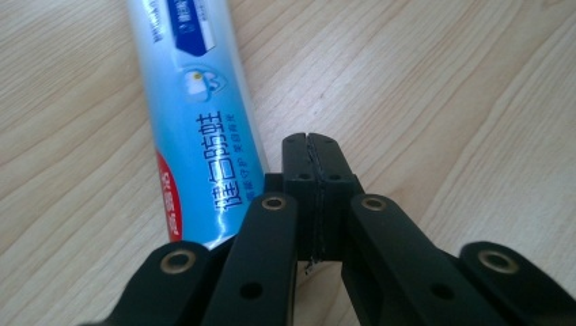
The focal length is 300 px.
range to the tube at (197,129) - 9.3 centimetres
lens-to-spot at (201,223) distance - 8.5 centimetres
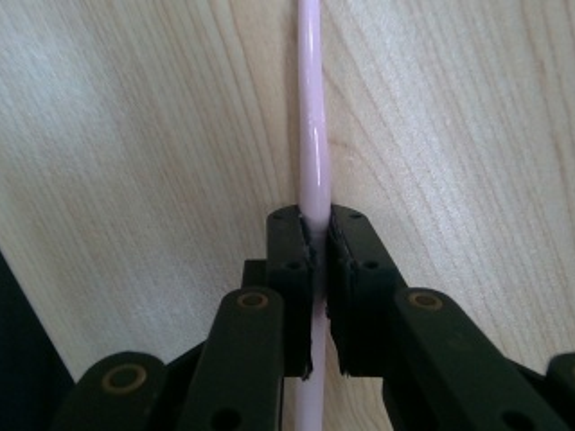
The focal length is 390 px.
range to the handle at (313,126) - 10.4 centimetres
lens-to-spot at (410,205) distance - 11.1 centimetres
